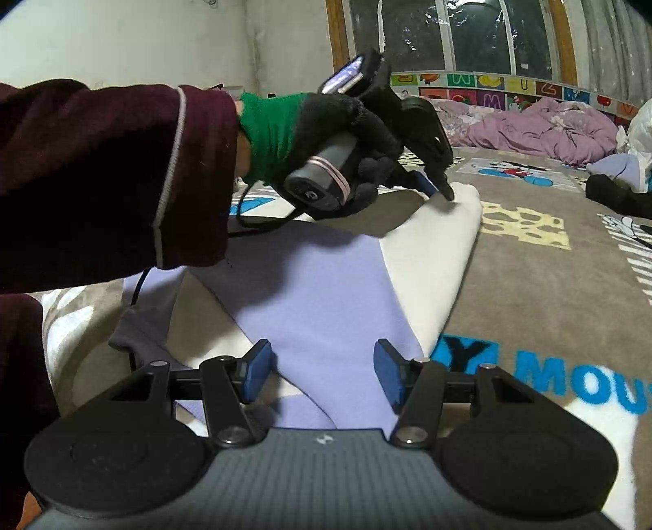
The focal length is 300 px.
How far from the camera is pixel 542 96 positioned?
3.479ft

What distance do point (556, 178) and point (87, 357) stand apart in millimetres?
895

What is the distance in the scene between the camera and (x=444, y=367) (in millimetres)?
88

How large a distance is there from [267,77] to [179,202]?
2408 mm

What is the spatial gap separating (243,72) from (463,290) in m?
2.41

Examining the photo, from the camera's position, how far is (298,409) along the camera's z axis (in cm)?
12.9

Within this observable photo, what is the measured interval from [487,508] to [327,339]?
0.437 feet

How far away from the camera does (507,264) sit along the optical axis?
227 millimetres

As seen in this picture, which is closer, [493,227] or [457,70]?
[493,227]

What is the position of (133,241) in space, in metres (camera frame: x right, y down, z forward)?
(-0.097, -0.017, 0.133)

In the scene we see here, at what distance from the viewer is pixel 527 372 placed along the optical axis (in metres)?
0.13

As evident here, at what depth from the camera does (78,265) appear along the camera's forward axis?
11.9 centimetres

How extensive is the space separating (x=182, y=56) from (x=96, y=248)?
2.11m

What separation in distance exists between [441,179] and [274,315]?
230mm

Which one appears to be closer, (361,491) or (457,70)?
(361,491)

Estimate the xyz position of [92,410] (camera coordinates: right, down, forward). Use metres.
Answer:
(-0.054, 0.032, 0.051)

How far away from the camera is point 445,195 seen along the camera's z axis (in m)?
0.30

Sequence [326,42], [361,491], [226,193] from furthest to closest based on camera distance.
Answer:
[326,42]
[226,193]
[361,491]

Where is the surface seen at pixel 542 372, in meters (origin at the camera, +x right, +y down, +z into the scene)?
(0.117, 0.051, 0.123)

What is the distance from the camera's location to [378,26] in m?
1.39

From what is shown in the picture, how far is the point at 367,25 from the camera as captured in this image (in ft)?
4.69

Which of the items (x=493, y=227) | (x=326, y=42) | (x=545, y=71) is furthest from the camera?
(x=326, y=42)

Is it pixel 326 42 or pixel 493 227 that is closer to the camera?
pixel 493 227
